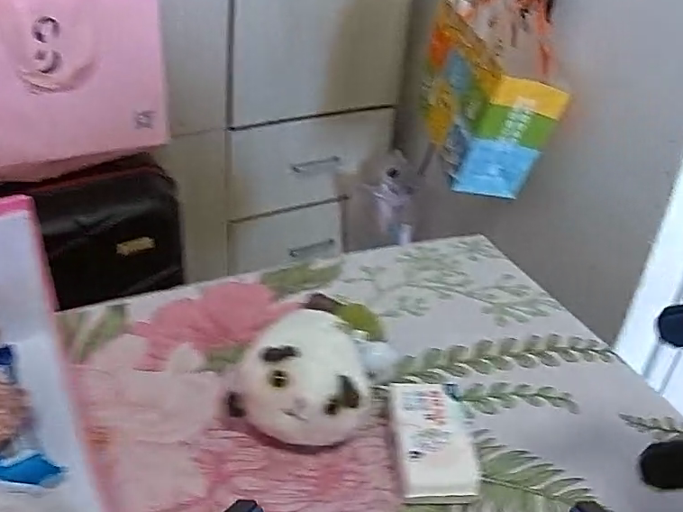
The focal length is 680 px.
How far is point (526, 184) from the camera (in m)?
0.999
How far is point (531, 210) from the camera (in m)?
1.000
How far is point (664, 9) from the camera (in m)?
0.691
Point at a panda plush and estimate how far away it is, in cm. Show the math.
Location: (300, 382)
Edges: (251, 342), (369, 422)
Span in the image = √((369 - 251)² + (422 - 342)²) = 143 px
True span ≈ 7.8 cm
Depth = focal length × true span / span in the image = 680 × 7.8 / 143 = 37.1 cm
